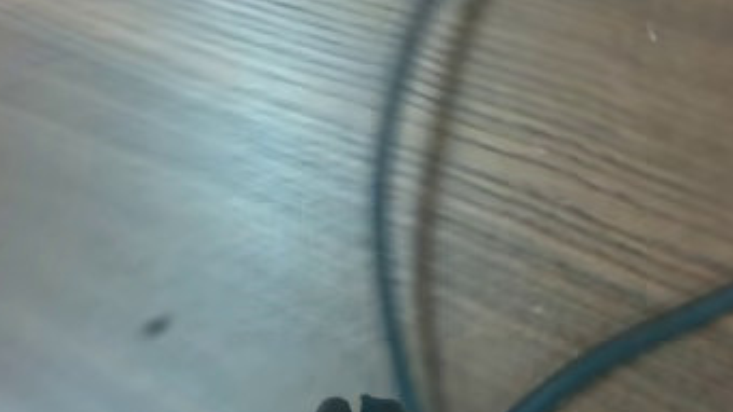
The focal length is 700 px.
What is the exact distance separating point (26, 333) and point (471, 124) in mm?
117

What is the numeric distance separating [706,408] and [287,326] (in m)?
0.082

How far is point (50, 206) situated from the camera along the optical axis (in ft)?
0.575

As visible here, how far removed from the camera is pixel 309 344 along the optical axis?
0.148 m

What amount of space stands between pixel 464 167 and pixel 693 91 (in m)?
0.047

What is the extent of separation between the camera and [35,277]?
172 mm

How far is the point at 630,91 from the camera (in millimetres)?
140

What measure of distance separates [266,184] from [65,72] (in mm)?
69

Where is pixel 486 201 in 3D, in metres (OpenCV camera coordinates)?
(0.025, -0.001, 0.144)

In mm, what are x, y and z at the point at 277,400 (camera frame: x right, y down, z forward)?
(-19, 40, 148)

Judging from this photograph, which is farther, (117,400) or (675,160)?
(117,400)

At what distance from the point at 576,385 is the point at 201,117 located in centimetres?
10.3

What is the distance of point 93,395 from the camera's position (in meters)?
0.160

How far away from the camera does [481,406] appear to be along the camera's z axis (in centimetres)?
13.6

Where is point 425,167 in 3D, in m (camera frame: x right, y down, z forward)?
(0.013, -0.008, 0.149)

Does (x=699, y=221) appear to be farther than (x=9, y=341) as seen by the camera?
No

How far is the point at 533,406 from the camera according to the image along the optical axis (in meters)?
0.133

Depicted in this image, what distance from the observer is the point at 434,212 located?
0.480ft

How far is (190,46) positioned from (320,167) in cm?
4.9

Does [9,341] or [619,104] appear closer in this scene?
[619,104]

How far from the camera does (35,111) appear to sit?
0.184 meters
